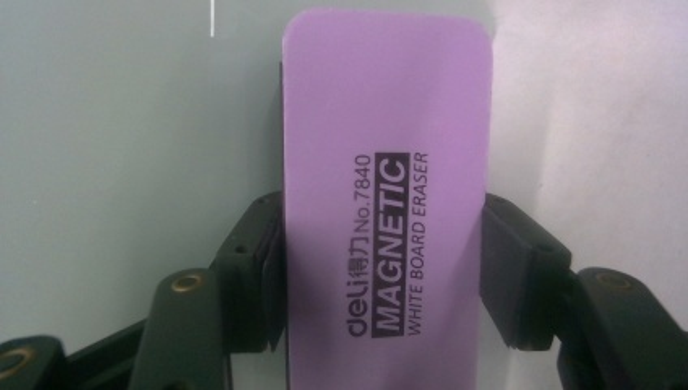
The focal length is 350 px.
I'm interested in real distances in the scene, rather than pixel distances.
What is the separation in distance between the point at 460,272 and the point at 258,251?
4.8 centimetres

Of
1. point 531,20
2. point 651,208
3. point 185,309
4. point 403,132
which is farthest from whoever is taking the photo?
point 531,20

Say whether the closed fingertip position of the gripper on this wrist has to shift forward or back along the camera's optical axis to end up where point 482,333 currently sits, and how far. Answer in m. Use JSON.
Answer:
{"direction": "forward", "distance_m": 0.021}

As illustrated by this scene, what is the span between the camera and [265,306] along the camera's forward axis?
0.07m

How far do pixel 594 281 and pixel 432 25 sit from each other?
6.2 centimetres

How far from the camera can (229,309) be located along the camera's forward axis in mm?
70

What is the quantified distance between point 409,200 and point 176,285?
0.05m

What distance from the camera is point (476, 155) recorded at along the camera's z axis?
8.4 cm

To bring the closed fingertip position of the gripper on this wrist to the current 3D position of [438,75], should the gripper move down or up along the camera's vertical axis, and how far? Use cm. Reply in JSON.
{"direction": "up", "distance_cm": 3.5}

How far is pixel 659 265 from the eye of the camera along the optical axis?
129 mm

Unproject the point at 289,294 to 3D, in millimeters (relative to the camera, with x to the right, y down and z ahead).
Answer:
(-13, 23, 83)

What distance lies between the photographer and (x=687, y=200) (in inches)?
5.25

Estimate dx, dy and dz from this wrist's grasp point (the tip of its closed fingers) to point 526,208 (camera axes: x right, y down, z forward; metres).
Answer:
(0.068, -0.002, 0.036)

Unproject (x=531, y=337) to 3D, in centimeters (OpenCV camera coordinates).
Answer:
(3.9, 2.9, 7.2)

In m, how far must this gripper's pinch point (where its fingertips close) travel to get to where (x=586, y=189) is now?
0.10

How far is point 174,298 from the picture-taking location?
6.3 centimetres

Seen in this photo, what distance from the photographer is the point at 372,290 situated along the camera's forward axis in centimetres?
8.3

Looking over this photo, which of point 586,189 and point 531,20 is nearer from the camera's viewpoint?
point 586,189

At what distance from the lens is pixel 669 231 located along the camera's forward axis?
13.1 cm

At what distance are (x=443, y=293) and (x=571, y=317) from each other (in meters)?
0.03

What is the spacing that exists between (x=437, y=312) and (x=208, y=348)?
0.178 feet

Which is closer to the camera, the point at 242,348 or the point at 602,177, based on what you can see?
the point at 242,348

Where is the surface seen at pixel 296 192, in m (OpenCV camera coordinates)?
(-0.011, -0.001, 0.081)

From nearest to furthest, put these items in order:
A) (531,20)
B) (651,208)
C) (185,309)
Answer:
1. (185,309)
2. (651,208)
3. (531,20)

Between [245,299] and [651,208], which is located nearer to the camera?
[245,299]

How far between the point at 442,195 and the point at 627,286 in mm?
38

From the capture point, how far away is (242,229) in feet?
0.26
